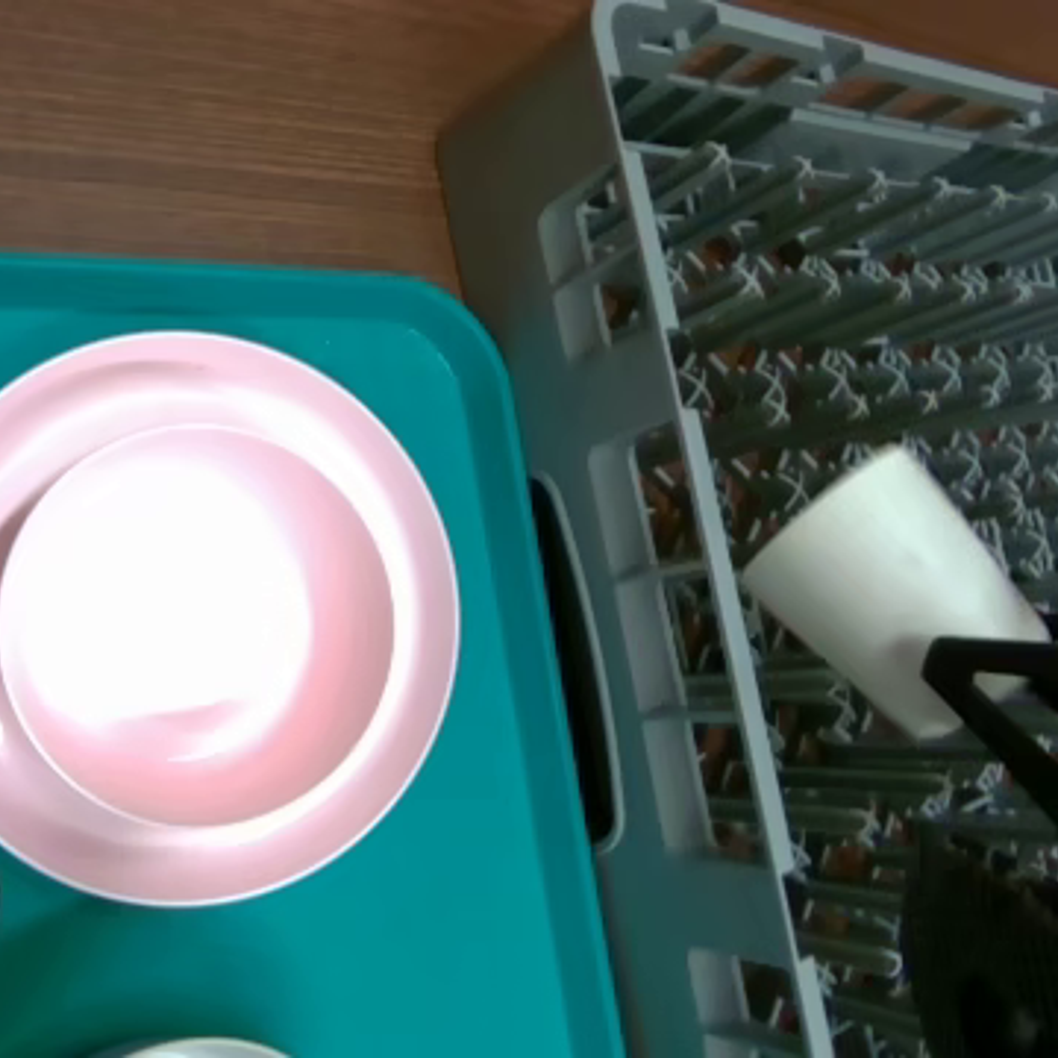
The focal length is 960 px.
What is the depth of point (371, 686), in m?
0.34
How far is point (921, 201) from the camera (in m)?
0.47
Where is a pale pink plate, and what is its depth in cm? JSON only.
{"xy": [230, 545], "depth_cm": 33.4}
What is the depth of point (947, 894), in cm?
8.8
